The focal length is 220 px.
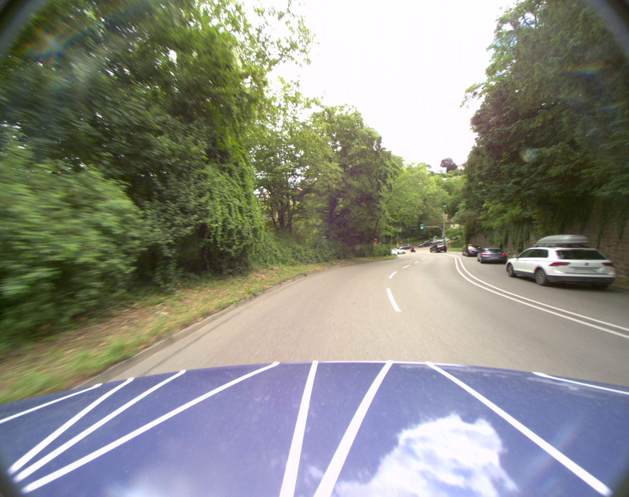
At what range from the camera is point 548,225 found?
1581 cm

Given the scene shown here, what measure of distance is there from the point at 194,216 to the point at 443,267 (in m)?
17.9

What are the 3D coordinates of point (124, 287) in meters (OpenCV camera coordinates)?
(-3.42, 0.65, 3.96)

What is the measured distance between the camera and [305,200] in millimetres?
17240

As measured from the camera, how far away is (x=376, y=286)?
9062 mm

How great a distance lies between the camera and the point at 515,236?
23.8 m

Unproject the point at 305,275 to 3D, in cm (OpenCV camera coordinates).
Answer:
(-52, 127, 1157)

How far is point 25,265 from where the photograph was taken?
2499mm

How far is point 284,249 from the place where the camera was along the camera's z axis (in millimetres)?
14647

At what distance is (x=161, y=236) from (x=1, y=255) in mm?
2813

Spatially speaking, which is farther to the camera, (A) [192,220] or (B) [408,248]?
(B) [408,248]

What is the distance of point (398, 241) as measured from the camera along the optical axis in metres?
77.2

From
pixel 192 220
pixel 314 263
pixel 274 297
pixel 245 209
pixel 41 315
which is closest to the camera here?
pixel 41 315

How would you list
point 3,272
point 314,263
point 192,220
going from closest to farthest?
1. point 3,272
2. point 192,220
3. point 314,263

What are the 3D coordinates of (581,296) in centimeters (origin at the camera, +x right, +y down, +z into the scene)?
(912, 157, 758)

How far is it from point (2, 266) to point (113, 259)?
128 cm

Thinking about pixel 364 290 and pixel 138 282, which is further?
pixel 364 290

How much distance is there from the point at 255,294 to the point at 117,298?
341cm

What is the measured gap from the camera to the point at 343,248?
22318 mm

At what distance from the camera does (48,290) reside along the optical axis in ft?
8.83

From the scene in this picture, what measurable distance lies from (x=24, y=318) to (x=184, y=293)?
3186 millimetres

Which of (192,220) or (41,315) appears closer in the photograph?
(41,315)

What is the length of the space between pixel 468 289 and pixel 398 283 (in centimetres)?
265
